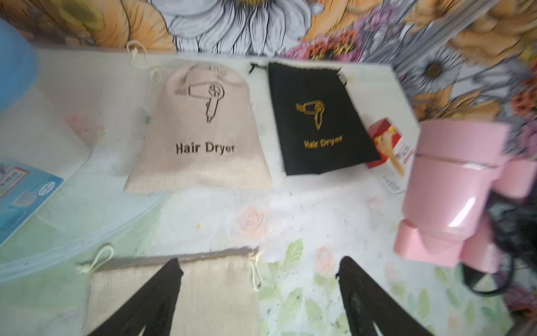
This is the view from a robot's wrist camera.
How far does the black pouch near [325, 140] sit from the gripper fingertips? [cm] 36.7 centimetres.
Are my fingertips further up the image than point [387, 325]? Yes.
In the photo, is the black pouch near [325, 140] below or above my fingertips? Above.
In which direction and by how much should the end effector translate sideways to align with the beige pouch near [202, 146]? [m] 0.082 metres left.
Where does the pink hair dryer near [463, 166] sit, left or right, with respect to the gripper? Right.
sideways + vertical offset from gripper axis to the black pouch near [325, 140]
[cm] 14.0 centimetres right / 6.1 centimetres down.
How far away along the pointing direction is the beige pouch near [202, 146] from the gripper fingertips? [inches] 6.9 inches.
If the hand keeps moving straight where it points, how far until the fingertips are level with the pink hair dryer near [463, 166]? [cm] 9.5 centimetres.
